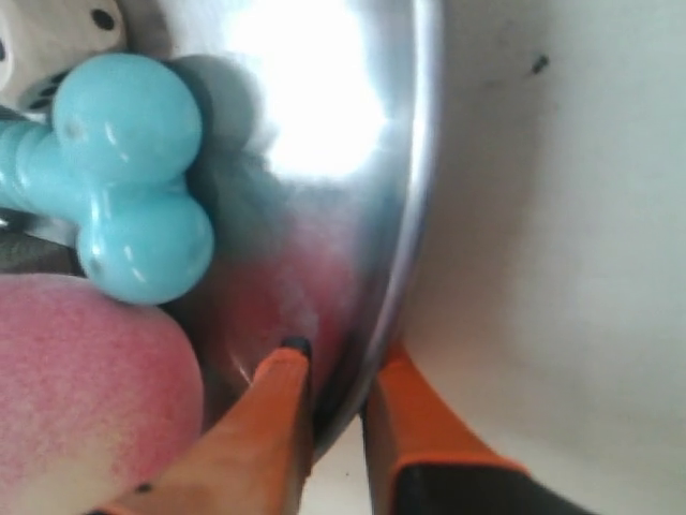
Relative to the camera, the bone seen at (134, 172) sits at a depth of 10 cm.
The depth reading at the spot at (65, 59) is 11 cm.
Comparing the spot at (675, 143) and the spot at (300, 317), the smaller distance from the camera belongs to the spot at (675, 143).
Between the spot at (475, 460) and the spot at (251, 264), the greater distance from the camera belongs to the spot at (251, 264).
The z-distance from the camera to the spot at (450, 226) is 12 cm.
